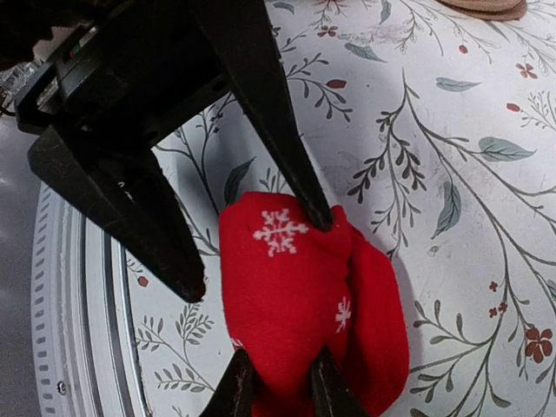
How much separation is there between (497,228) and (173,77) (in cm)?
14.5

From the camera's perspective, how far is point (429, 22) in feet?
0.502

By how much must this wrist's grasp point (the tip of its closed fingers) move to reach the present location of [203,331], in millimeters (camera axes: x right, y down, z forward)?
(-37, 7, 35)

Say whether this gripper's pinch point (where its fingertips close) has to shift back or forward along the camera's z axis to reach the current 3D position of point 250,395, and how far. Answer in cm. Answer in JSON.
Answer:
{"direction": "back", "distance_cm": 2.0}

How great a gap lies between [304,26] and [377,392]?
0.219m

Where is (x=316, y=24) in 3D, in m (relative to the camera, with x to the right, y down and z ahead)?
(0.026, -0.129, 0.183)

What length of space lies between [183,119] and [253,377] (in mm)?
110

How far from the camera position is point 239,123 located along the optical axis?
0.168m

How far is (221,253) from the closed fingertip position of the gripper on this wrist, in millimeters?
43

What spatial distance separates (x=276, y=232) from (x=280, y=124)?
3.1 centimetres

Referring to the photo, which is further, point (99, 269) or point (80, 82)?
point (99, 269)

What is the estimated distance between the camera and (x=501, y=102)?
0.390ft

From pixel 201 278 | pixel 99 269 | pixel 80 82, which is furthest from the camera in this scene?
pixel 99 269

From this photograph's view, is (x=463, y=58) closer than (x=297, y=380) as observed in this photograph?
No

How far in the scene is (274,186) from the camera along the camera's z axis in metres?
0.144

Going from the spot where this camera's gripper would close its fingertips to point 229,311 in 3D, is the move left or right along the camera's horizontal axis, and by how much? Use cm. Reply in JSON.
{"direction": "left", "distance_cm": 1.7}

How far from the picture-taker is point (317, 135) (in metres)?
0.147

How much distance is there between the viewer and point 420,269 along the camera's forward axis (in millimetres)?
108

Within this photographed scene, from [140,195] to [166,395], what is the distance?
10.0 centimetres

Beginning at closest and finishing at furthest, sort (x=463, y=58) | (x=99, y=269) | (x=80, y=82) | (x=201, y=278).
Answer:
1. (x=80, y=82)
2. (x=201, y=278)
3. (x=463, y=58)
4. (x=99, y=269)

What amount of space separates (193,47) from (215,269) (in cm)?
9.9

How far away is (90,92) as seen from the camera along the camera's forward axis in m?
0.074

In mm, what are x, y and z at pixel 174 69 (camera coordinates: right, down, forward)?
(-39, -51, 98)

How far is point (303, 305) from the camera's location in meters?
0.080

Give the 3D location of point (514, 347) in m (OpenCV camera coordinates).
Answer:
(0.093, 0.056, 0.082)

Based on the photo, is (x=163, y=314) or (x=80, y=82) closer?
(x=80, y=82)

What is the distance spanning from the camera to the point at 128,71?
0.076 metres
